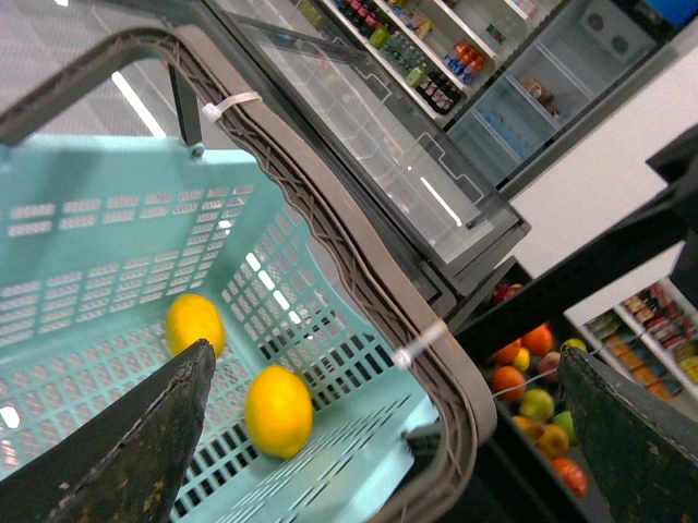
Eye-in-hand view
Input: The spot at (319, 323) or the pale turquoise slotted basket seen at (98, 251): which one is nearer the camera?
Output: pale turquoise slotted basket seen at (98, 251)
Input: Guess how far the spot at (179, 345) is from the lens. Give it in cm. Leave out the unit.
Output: 41.2
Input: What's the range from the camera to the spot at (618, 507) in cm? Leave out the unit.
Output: 8.2
